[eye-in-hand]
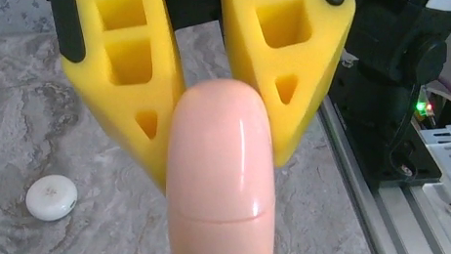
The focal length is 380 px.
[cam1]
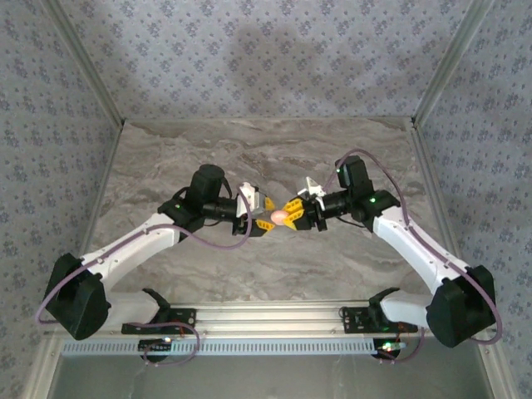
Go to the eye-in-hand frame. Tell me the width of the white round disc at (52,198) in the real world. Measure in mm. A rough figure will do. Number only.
49

